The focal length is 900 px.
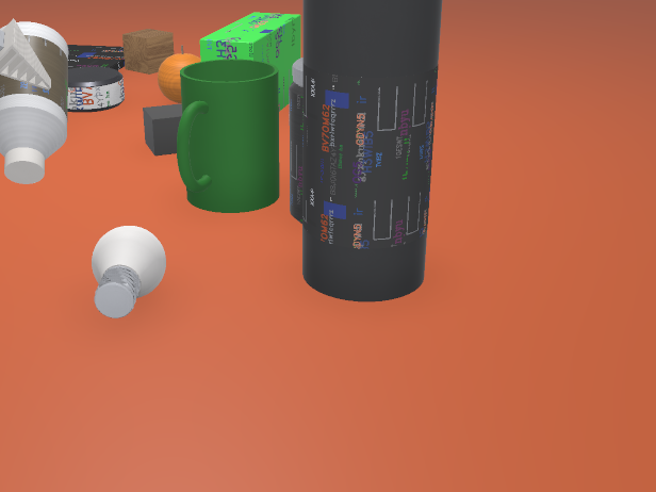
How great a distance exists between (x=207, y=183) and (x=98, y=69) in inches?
15.84

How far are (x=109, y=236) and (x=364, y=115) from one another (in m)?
0.188

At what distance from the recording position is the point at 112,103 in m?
1.032

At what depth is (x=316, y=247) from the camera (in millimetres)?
614

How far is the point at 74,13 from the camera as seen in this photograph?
159.4 centimetres

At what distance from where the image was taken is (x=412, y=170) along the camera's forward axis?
58.5cm

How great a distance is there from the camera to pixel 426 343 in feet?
1.855

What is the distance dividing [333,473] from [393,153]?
0.215m

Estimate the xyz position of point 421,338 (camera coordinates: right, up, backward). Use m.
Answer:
(0.059, -0.058, -0.571)

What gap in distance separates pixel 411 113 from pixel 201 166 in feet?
0.779

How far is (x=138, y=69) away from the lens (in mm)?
1196

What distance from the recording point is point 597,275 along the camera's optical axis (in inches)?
25.86

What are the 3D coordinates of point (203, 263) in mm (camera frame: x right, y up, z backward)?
(-93, -13, -665)

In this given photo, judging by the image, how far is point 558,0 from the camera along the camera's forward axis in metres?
1.722

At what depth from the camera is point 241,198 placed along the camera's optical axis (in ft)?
2.461

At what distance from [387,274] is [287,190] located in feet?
0.729

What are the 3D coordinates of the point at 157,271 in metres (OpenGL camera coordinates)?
(-0.114, -0.017, -0.596)
